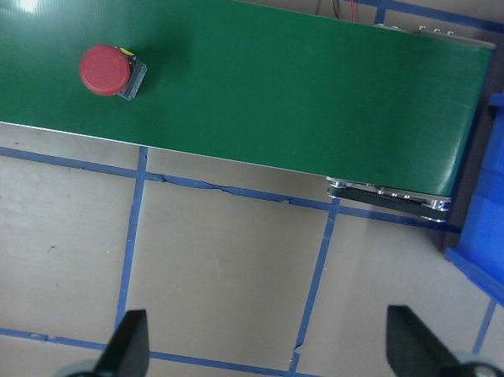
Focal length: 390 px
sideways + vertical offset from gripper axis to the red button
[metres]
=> left 0.121 and up 0.123
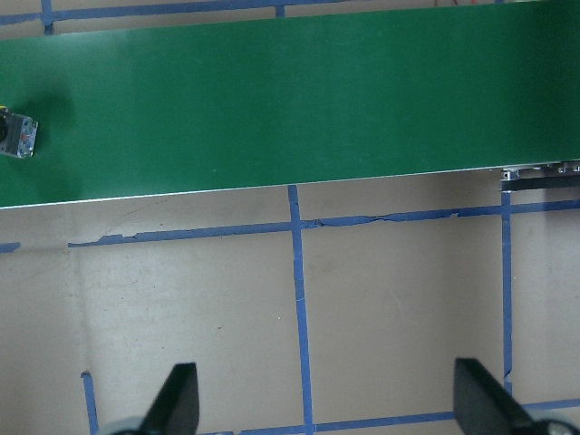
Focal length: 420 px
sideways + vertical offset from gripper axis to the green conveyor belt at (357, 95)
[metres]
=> right 0.048 and up 0.144
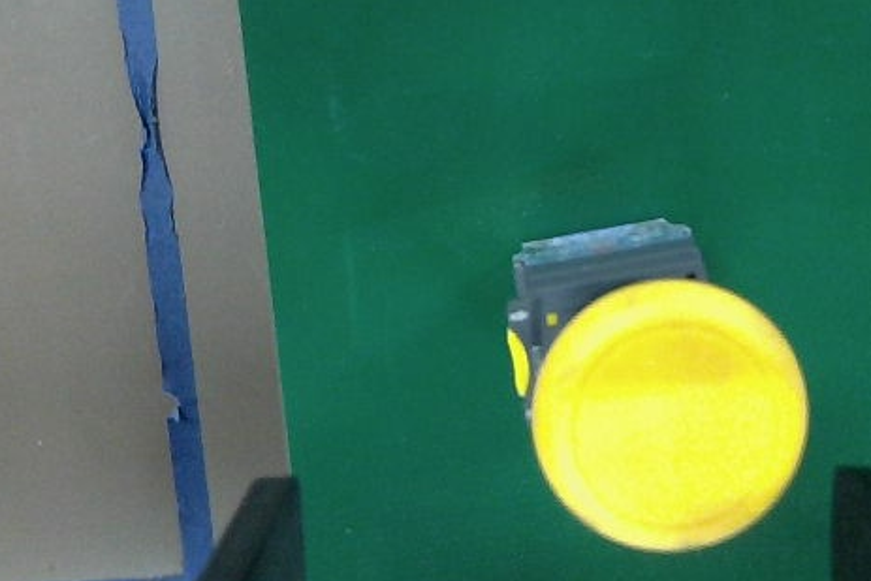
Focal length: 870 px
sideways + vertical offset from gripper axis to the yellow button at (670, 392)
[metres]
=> right 0.015 and up 0.027
